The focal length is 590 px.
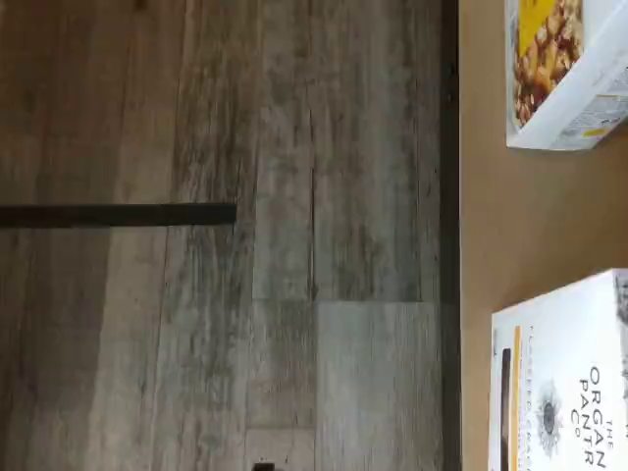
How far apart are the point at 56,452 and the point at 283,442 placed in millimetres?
176

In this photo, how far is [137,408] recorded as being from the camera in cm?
46.3

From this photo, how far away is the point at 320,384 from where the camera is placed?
0.459 m

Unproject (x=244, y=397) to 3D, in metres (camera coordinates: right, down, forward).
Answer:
(-0.060, 0.118, 0.460)

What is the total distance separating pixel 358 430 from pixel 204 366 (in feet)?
0.424

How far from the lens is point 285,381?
1.511 feet

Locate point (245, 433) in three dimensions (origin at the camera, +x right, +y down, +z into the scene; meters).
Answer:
(-0.059, 0.143, 0.455)

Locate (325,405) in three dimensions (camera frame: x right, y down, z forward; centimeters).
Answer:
(0.2, 12.3, 45.5)

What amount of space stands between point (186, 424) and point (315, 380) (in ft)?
0.343

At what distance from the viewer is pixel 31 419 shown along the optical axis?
466 millimetres

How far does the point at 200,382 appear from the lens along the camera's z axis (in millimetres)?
465

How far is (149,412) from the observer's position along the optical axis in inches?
18.20

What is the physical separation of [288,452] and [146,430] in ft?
0.367

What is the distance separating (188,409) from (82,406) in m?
0.084

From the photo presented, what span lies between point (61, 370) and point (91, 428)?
0.170ft

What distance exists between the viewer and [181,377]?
46.7cm

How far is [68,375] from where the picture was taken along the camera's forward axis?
18.52 inches

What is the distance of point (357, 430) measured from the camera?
450 mm
